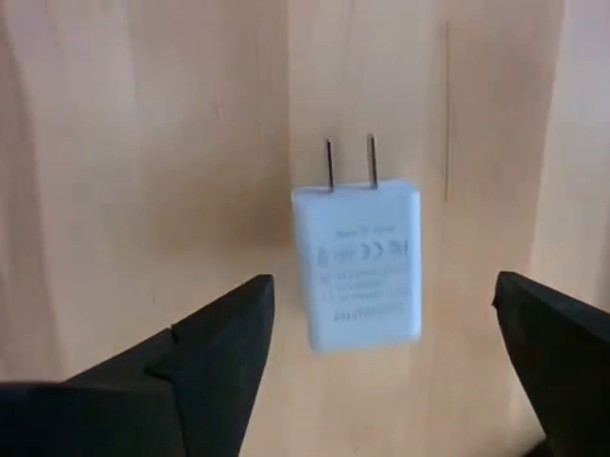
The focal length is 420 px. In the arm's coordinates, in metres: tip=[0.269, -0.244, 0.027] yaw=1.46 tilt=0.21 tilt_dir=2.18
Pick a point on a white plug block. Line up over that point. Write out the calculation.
White plug block: at (357, 286)
Going straight down, the gripper lands at: (383, 277)
Offset right in the image ~ -0.008 m
Offset up in the image ~ -0.002 m
Image right, in the arm's axes = (cos(yaw), sin(yaw)) = (cos(1.46), sin(1.46)) = (0.111, 0.994)
Image up, in the arm's axes = (-sin(yaw), cos(yaw)) = (-0.994, 0.111)
Move = offset right * image right + offset up * image up = -0.008 * (0.111, 0.994) + (-0.002) * (-0.994, 0.111) = (0.001, -0.008) m
New position = tip + move = (0.269, -0.244) + (0.001, -0.008) = (0.270, -0.252) m
Distance to move = sqrt(0.001**2 + (-0.008)**2) = 0.008 m
Lined up before the move (within 0.02 m)? 0.008 < 0.02, so yes
